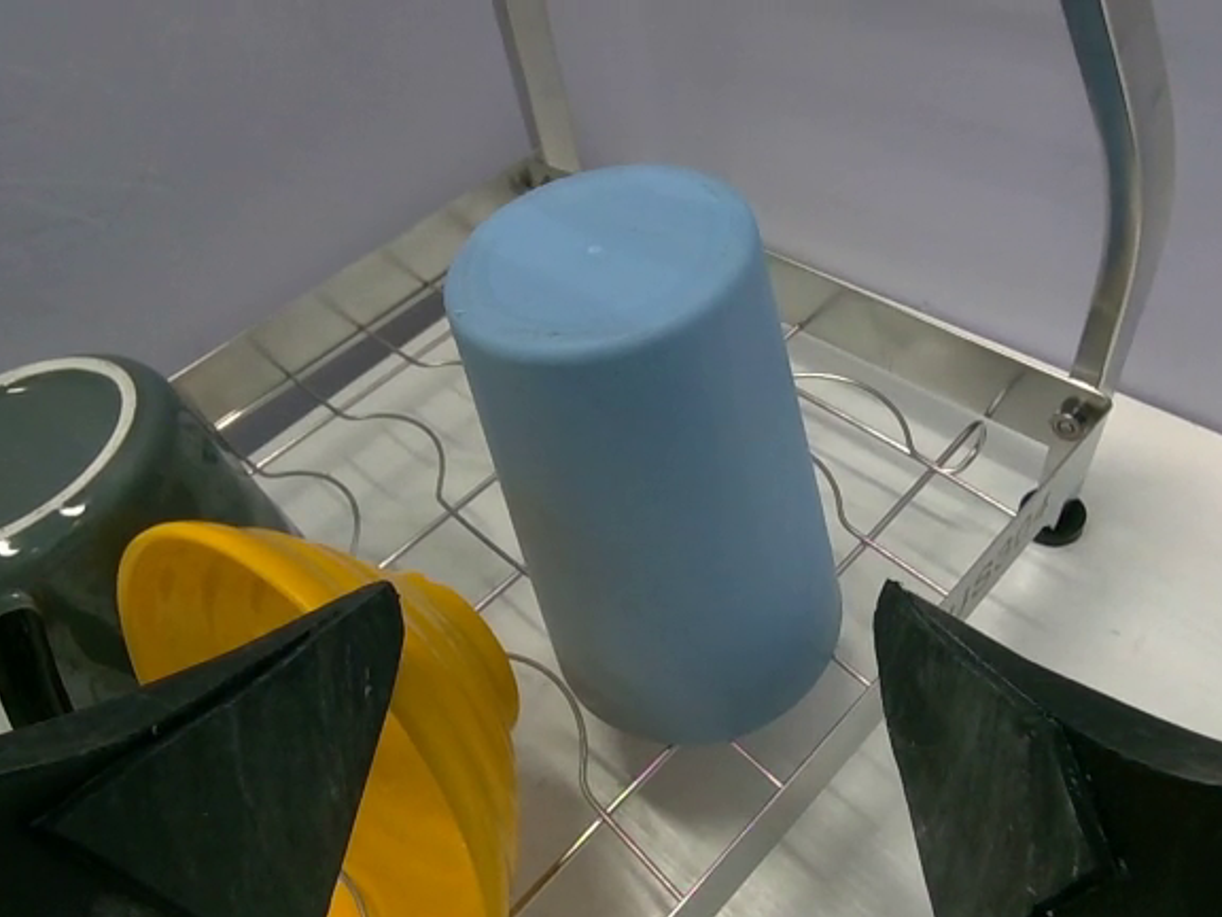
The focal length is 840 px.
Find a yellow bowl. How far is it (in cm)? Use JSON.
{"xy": [429, 860], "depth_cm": 20.6}
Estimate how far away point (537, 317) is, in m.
0.148
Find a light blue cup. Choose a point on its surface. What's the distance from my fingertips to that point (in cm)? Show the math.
Where the fingertips would meet: at (632, 609), depth: about 14.9 cm
Light blue cup: at (614, 308), depth: about 14.6 cm
Ahead = object depth - fingertip depth = 14.6 - 14.9 = -0.3 cm
Right of the fingertips: about -0.3 cm
Down from the fingertips: about -5.3 cm
Total distance = sqrt(ahead^2 + right^2 + down^2) = sqrt((-0.3)^2 + (-0.3)^2 + (-5.3)^2) = 5.3 cm
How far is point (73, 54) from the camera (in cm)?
32.2
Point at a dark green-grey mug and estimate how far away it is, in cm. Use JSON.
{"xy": [85, 451], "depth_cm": 20.8}
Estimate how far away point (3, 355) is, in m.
0.350
